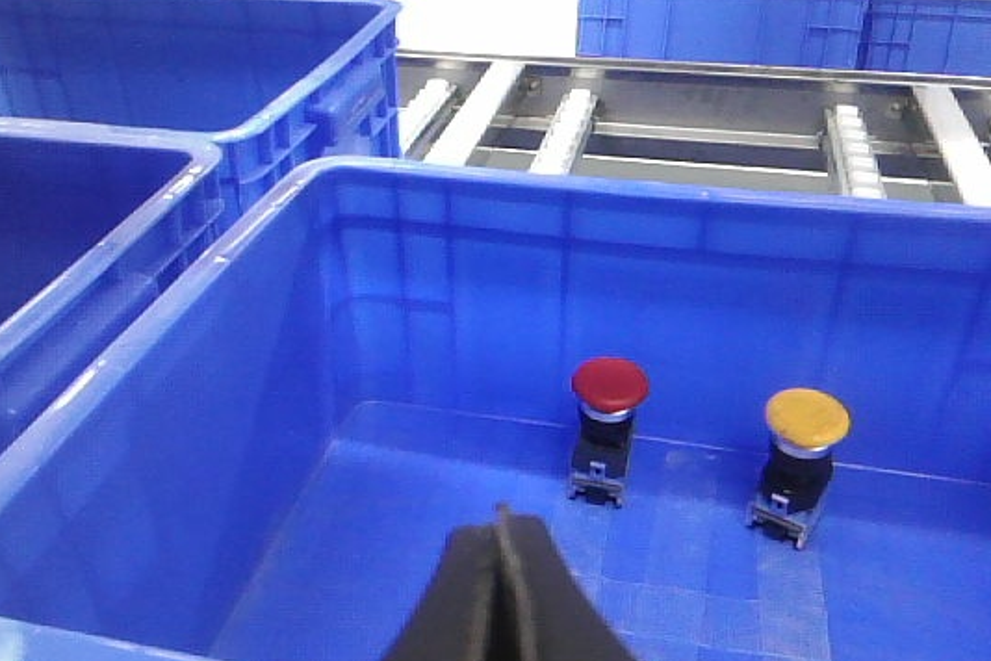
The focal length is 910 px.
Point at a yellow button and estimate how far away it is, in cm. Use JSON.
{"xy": [810, 418], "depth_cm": 42.2}
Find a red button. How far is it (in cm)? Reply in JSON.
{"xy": [611, 385], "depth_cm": 44.6}
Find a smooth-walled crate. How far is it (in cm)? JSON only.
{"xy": [199, 548], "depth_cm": 38.7}
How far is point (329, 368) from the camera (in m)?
0.509
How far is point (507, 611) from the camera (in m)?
0.093
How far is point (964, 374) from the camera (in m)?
0.450
